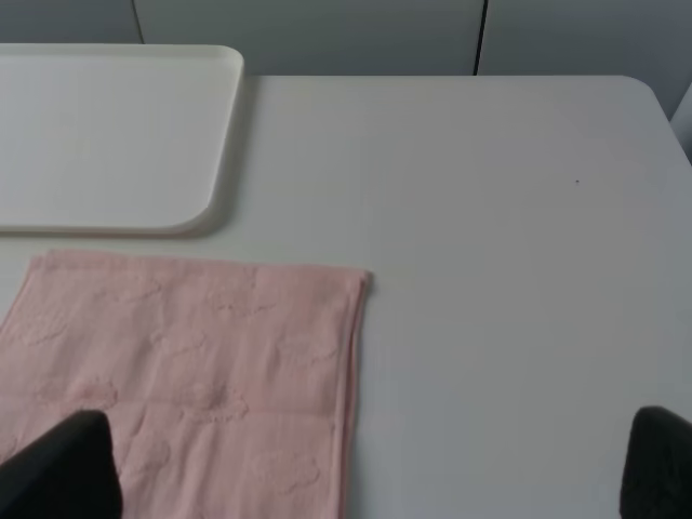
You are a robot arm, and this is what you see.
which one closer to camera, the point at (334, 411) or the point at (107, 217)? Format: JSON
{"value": "point at (334, 411)"}

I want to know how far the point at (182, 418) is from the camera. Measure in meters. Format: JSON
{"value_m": 0.401}

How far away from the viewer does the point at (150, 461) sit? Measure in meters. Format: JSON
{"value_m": 0.382}

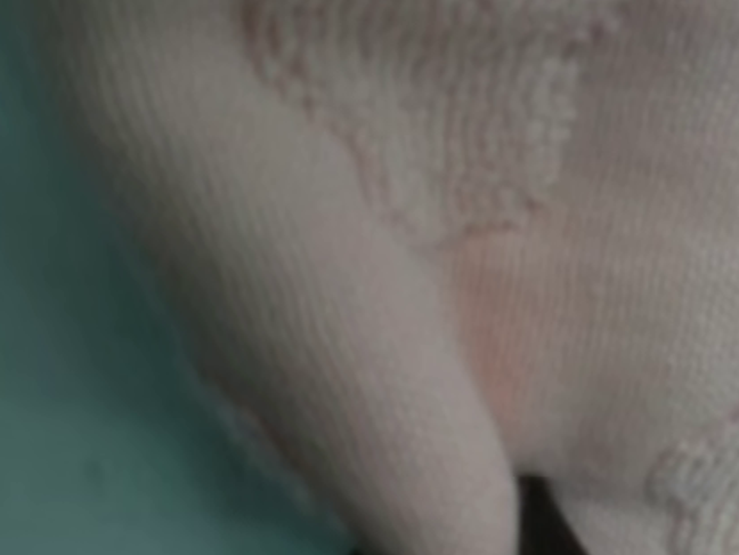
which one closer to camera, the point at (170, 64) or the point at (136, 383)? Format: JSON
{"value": "point at (170, 64)"}

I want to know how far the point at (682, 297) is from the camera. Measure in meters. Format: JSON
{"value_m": 0.101}

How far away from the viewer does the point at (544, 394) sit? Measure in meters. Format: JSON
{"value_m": 0.107}

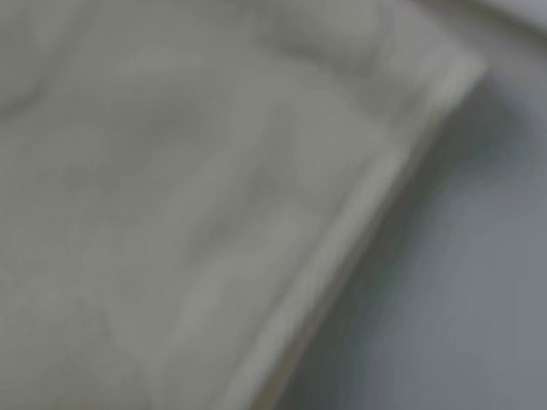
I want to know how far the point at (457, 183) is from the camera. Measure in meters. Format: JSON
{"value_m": 0.190}

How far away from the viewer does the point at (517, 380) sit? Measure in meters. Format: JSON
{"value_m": 0.191}

